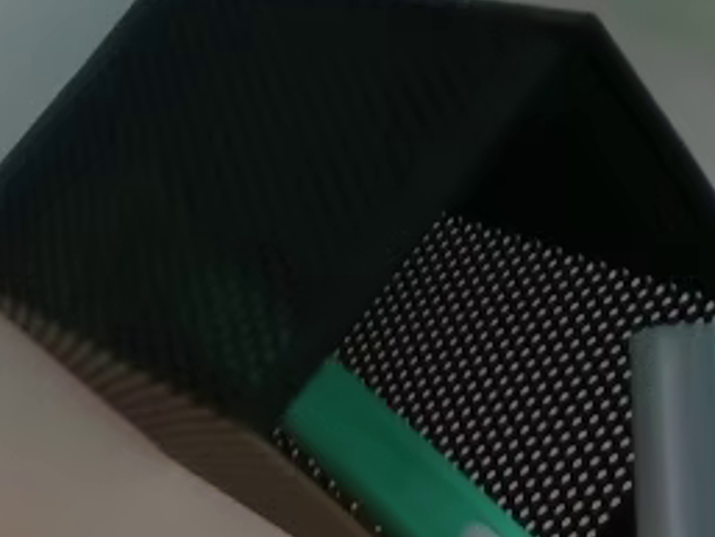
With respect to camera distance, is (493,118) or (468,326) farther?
(468,326)

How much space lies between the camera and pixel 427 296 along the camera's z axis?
317 mm

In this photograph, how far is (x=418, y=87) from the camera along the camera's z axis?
24.1cm

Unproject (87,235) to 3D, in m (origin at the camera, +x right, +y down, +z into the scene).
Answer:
(-0.043, -0.005, 0.267)

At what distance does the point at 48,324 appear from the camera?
261 mm

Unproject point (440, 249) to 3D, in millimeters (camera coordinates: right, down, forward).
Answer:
(16, -4, 324)

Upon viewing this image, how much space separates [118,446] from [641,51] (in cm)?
14.9

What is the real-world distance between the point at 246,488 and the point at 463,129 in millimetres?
82

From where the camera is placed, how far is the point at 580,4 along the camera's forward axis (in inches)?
14.57

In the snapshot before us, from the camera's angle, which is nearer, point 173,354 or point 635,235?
point 173,354

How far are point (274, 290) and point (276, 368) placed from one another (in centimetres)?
1.5

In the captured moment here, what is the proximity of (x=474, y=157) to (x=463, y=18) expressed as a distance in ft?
0.100

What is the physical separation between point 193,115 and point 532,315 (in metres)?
0.071

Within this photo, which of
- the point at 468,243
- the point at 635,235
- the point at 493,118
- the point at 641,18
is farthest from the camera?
the point at 641,18

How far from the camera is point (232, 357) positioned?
22.4 centimetres

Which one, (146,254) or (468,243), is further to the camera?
(468,243)

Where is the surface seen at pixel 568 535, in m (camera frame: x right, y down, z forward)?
(0.033, 0.042, 0.261)

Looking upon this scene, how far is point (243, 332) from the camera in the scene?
0.226m

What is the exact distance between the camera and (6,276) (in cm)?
27.2

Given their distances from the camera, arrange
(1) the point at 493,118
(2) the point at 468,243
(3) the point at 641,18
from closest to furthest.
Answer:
(1) the point at 493,118, (2) the point at 468,243, (3) the point at 641,18

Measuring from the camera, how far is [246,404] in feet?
0.709

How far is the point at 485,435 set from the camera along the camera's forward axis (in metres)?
0.286
